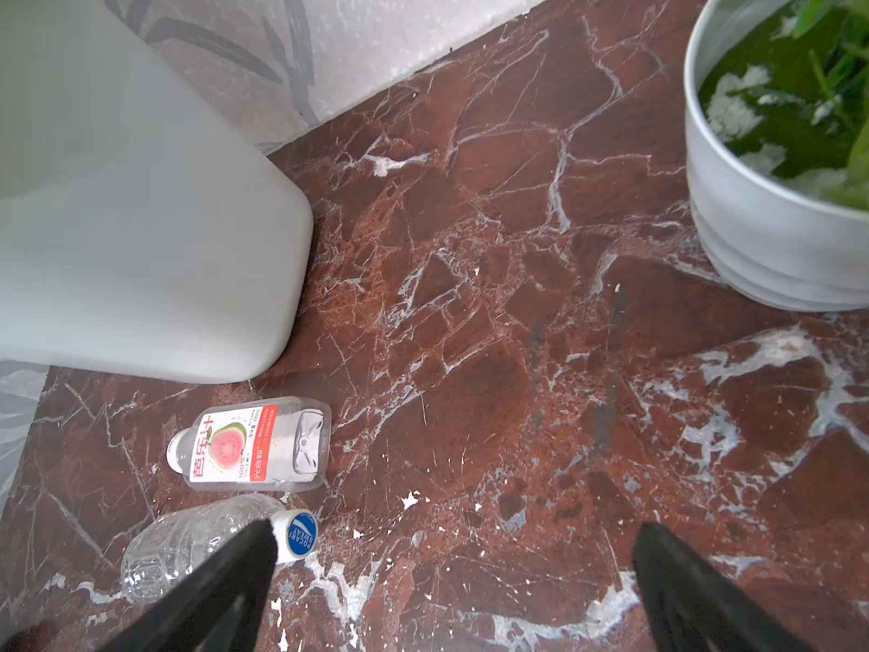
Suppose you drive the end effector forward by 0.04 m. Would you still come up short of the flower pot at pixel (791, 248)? yes
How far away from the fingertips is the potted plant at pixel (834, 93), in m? 0.192 m
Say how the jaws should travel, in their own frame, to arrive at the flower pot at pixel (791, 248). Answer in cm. right 11.9 cm, then up 5.4 cm, then forward 6.2 cm
